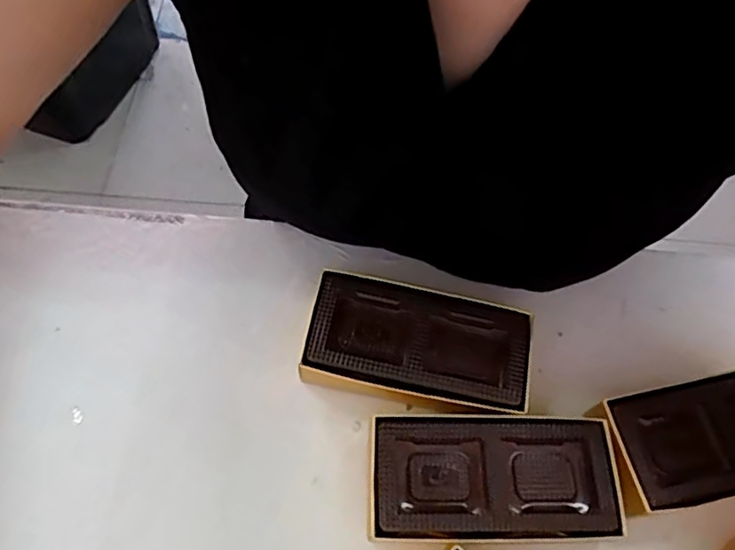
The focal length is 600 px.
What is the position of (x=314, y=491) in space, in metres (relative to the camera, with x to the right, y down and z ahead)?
(-0.026, 0.108, 0.298)

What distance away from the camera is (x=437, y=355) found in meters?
0.307

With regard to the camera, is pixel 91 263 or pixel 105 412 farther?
pixel 91 263

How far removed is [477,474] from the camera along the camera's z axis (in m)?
0.280

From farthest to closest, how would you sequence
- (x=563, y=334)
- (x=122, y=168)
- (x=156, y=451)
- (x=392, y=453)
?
(x=122, y=168)
(x=563, y=334)
(x=156, y=451)
(x=392, y=453)

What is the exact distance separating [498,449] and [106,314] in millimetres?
227

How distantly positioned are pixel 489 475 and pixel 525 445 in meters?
0.024

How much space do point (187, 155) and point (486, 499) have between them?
1.227 metres

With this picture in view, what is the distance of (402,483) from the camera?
0.906ft

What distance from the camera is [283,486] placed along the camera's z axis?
0.981 ft

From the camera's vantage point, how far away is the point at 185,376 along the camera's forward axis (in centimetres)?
32.9

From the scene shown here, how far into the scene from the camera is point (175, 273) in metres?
0.355

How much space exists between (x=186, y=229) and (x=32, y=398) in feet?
0.409

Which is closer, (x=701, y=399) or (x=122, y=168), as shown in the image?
(x=701, y=399)

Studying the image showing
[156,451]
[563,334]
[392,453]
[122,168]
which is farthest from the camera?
[122,168]

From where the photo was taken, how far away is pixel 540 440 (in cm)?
28.9

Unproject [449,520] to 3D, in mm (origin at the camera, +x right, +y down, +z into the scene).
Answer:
(37, 110, 268)

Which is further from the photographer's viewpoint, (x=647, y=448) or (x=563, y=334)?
(x=563, y=334)

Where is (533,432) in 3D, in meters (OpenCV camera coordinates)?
(0.081, 0.077, 0.290)

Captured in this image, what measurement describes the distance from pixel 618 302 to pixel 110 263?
0.301 m

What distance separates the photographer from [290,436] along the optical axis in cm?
31.2

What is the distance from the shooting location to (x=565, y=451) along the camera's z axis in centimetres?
28.5

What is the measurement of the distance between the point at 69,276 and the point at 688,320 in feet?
1.185
